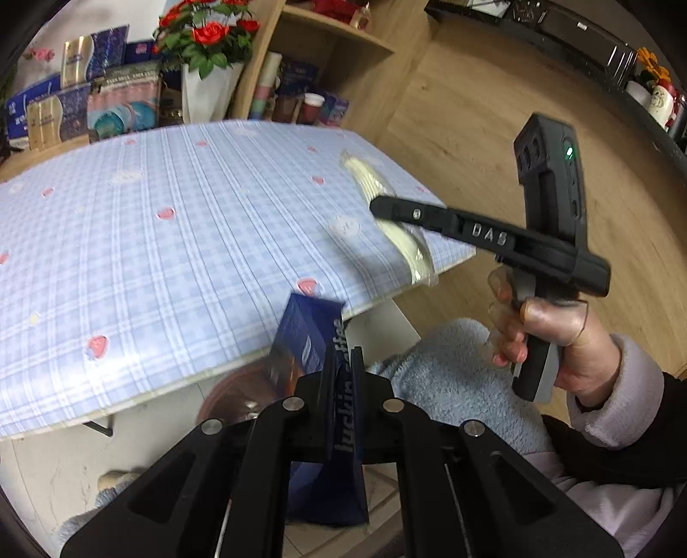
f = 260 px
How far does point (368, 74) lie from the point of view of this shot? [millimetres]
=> Close to 706 mm.
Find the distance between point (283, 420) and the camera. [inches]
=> Around 2.7 in.
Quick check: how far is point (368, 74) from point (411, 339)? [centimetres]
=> Just about 101.3 cm.
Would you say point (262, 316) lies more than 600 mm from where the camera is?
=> No.
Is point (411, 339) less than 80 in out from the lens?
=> Yes.
